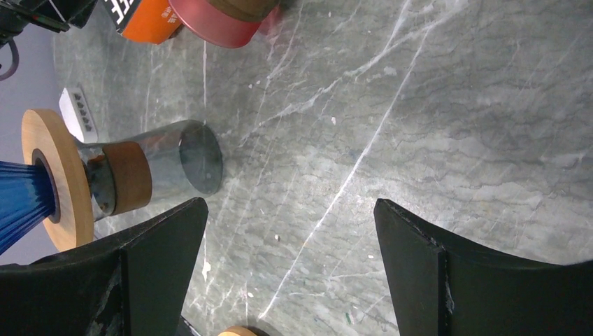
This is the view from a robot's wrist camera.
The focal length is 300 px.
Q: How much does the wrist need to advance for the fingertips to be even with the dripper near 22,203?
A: 38mm.
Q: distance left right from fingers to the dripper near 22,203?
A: 198mm to the left.
